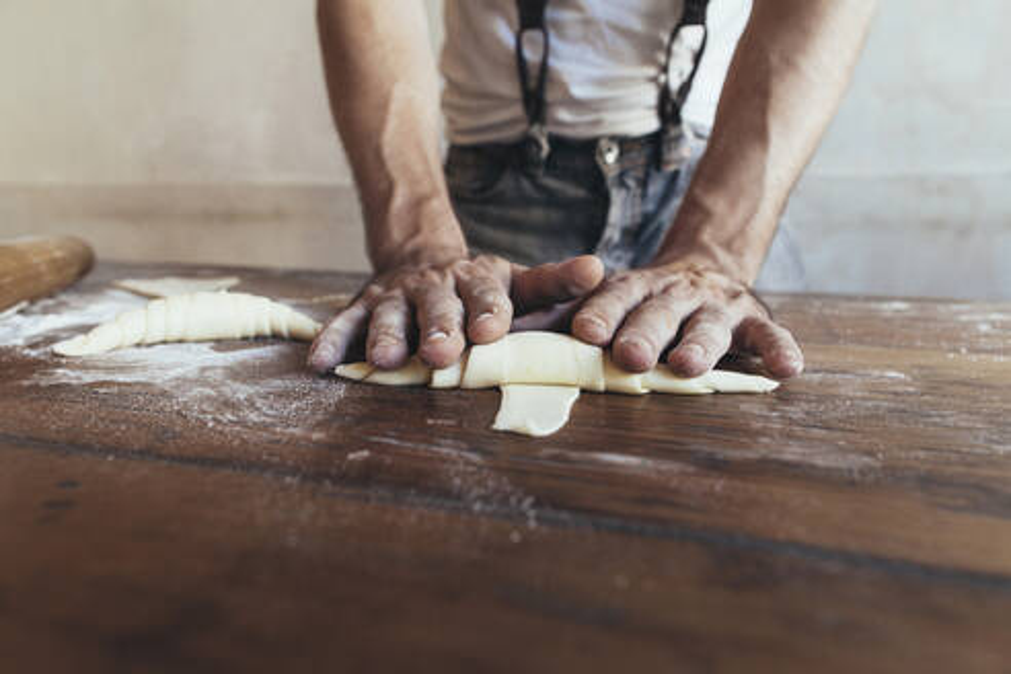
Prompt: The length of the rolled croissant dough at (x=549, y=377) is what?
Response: 9.9 inches

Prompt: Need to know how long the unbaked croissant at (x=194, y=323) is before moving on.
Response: 7.2 inches

